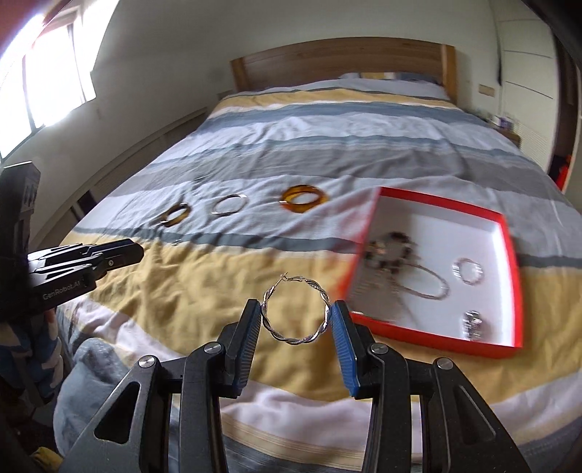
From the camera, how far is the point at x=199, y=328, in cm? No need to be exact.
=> 23
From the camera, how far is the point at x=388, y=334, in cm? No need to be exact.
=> 19
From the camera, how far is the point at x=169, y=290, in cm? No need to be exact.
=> 27
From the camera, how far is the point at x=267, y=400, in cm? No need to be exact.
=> 18
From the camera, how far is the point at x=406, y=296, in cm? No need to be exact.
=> 23
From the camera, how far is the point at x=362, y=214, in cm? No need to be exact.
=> 33
